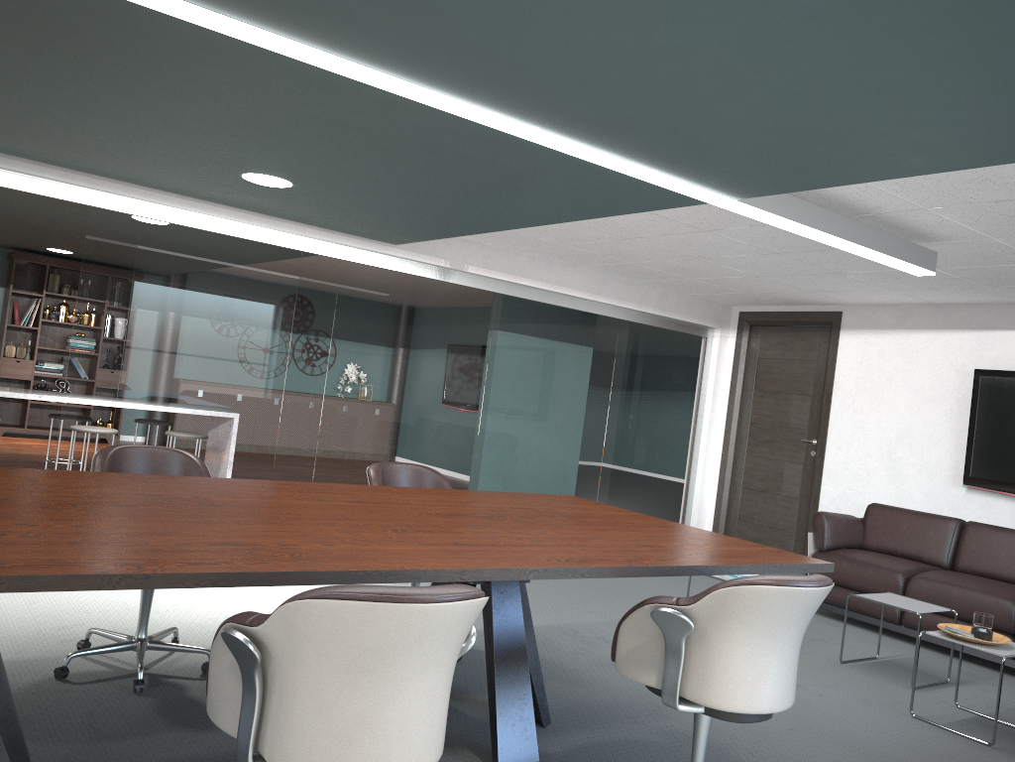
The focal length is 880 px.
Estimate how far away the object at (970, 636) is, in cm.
369.6
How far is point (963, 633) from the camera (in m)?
3.655
